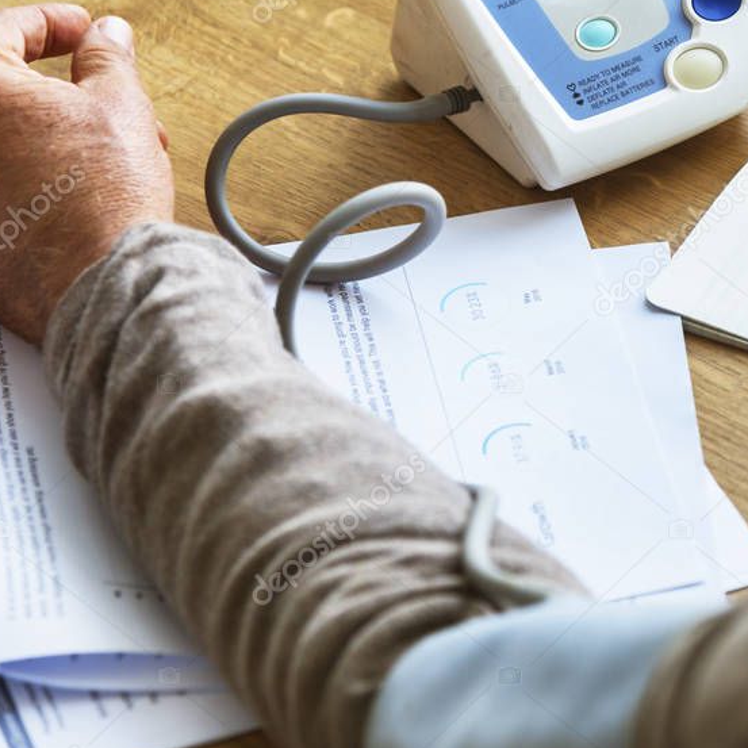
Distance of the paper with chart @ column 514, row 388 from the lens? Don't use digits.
Eighty-three centimetres.
